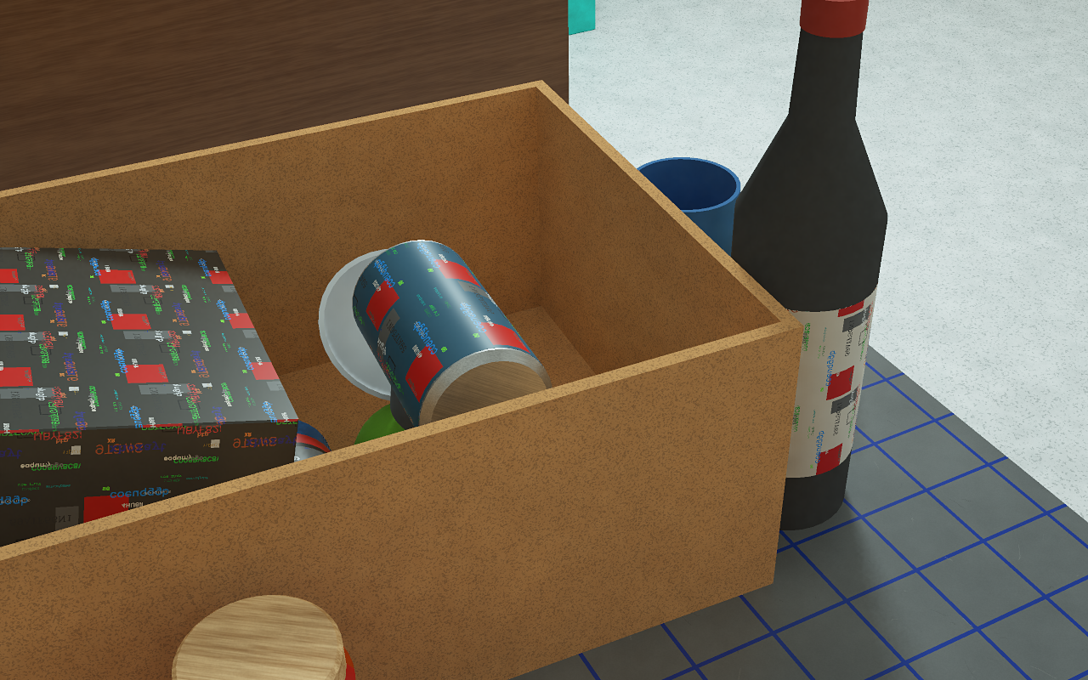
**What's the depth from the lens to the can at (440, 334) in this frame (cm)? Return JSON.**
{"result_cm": 59.8}

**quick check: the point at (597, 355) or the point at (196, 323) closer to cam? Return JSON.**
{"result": "point at (196, 323)"}

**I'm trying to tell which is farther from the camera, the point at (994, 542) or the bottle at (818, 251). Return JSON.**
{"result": "point at (994, 542)"}

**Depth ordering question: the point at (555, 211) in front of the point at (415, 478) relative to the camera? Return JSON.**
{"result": false}

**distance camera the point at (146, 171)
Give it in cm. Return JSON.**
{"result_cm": 73.8}

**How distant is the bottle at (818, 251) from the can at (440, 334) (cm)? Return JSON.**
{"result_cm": 18.6}

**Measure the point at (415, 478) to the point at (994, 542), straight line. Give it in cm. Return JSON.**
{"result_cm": 35.3}

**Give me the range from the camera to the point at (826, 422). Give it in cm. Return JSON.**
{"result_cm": 68.7}

